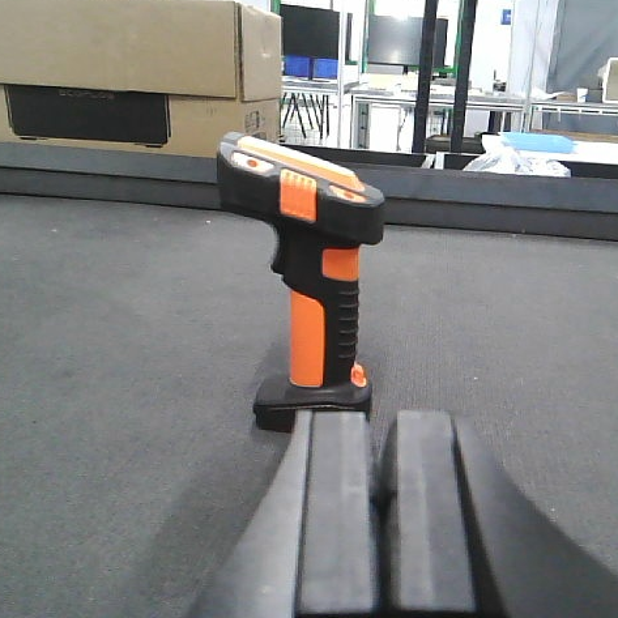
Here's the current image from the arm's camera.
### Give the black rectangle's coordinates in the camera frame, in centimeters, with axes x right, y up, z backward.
(-50.6, 26.0, -97.3)

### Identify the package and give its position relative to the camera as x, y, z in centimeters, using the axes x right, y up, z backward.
(-42.5, 31.2, -94.3)

